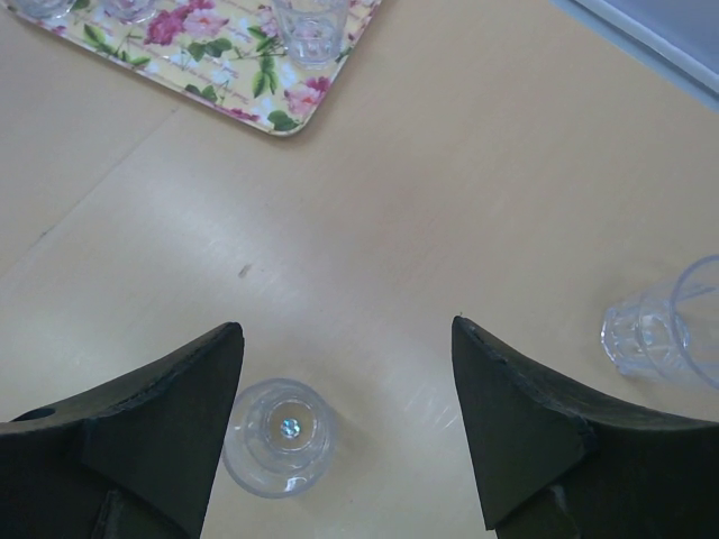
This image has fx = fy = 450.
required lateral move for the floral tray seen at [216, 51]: left
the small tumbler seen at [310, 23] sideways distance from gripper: left by 35 mm
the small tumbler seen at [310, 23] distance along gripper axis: 304 mm
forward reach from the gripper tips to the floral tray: 307 mm
